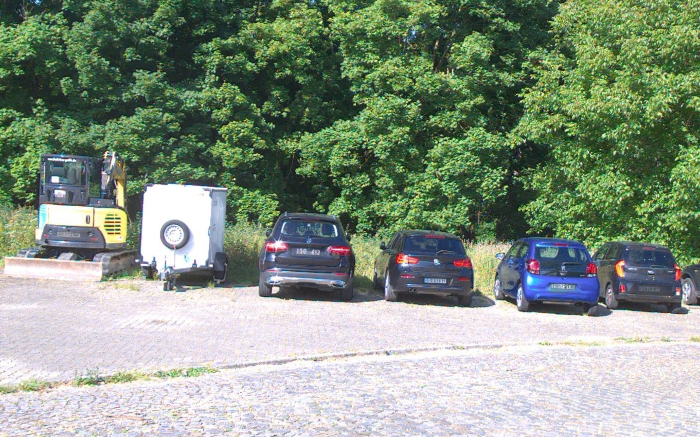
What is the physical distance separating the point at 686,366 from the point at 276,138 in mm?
21665

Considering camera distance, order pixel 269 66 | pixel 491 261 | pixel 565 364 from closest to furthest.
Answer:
1. pixel 565 364
2. pixel 491 261
3. pixel 269 66

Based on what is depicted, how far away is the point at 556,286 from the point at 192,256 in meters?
7.46

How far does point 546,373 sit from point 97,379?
4.74m

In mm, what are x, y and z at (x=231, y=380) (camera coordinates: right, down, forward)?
(-1146, 1499, 8119)

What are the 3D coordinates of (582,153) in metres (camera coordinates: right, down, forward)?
(7.73, -2.04, 27.22)

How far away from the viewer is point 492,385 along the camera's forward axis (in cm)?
828

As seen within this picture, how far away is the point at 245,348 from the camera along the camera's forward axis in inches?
398

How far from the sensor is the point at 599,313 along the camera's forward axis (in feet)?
55.0

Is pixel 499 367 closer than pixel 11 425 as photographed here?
No

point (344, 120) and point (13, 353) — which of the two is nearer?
point (13, 353)

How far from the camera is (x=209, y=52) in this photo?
29001 millimetres

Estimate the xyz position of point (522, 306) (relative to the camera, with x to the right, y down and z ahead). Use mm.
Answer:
(3547, 1726, 16920)

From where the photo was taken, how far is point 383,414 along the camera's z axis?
678 centimetres

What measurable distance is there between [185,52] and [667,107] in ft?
57.4

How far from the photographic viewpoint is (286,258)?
51.4 ft

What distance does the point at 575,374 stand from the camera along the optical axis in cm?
917

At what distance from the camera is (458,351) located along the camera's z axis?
35.0 feet

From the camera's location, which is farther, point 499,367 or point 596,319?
point 596,319

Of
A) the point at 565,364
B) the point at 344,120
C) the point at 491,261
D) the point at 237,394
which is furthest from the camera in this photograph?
the point at 344,120

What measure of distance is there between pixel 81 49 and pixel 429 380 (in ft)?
72.5

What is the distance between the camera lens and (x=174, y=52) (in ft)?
108

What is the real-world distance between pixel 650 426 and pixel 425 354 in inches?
157
